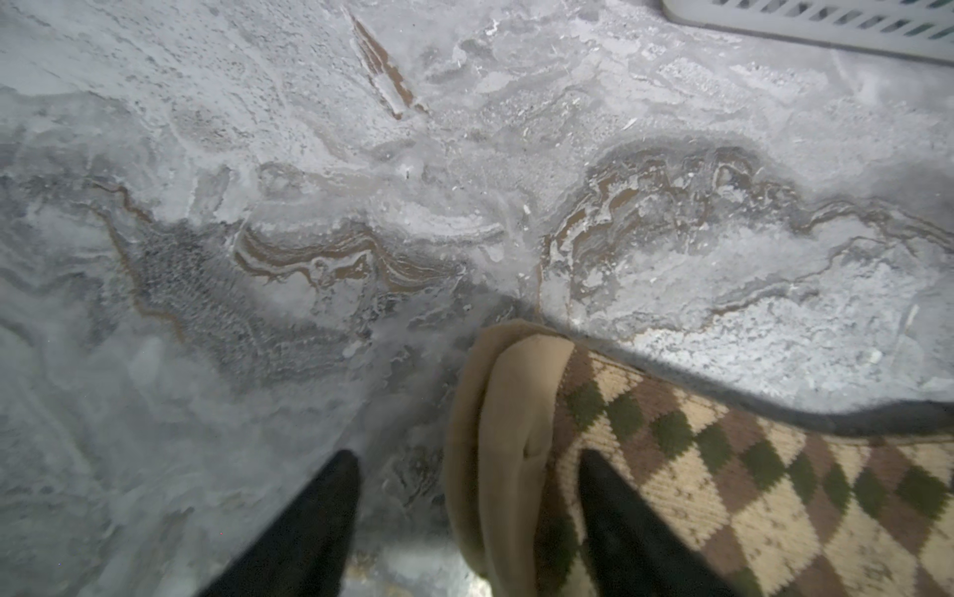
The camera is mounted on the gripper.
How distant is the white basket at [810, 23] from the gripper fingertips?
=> 21.7cm.
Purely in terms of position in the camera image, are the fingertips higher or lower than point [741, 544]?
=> Higher.
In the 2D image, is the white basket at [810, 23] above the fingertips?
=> Yes.
